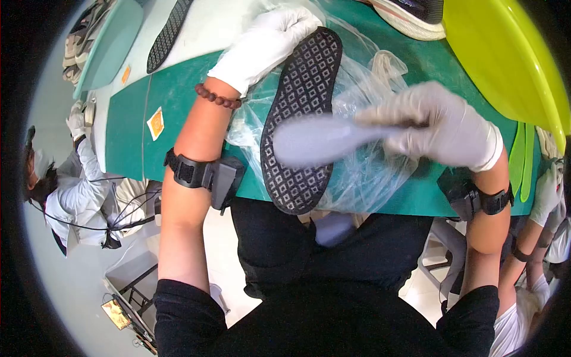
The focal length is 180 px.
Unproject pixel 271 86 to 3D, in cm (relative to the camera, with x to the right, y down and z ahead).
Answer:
(-3.8, -11.9, 21.7)

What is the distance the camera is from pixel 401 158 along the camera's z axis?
0.673 feet

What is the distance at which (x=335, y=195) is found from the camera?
0.225 m

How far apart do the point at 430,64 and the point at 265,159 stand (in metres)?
0.275

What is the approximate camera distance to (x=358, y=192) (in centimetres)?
22.0

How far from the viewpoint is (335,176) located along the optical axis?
22.1 cm

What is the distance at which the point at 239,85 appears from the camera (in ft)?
0.555

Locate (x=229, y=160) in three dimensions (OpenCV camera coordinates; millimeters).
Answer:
(-84, -19, 206)

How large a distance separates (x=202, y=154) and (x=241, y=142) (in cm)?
5.7

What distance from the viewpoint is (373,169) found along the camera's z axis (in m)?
0.213

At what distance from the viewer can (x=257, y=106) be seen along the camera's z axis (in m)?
0.221

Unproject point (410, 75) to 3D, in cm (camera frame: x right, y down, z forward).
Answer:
(14.8, -13.5, 18.3)

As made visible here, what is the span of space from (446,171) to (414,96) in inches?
5.81

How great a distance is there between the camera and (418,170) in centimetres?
20.2

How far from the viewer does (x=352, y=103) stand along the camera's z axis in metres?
0.202

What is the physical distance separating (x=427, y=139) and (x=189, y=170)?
0.831ft
